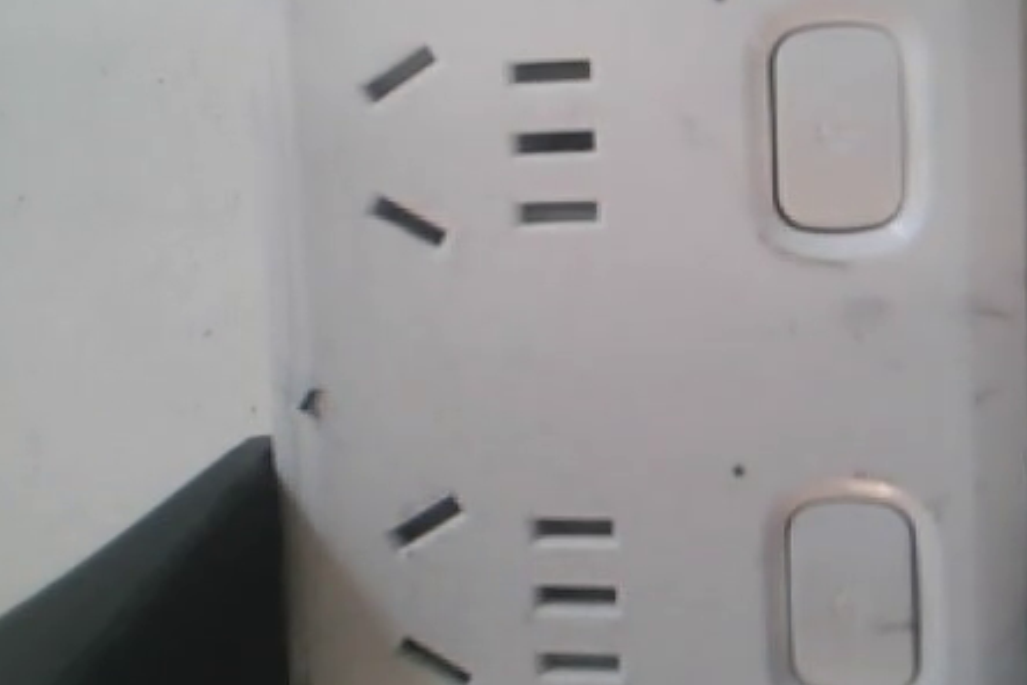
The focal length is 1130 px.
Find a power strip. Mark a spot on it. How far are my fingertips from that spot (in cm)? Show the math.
Where the fingertips would meet: at (659, 520), depth ≈ 12.0 cm
Power strip: at (655, 443), depth ≈ 9.4 cm
Forward = object depth - fingertip depth = 9.4 - 12.0 = -2.6 cm
Right of the fingertips ≈ -0.1 cm
Down from the fingertips ≈ -1.3 cm
Total distance = √(forward² + right² + down²) = √((-2.6)² + (-0.1)² + (-1.3)²) = 2.9 cm
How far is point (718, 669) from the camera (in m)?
0.095
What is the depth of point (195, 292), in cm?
14.5
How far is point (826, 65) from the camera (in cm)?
9.0
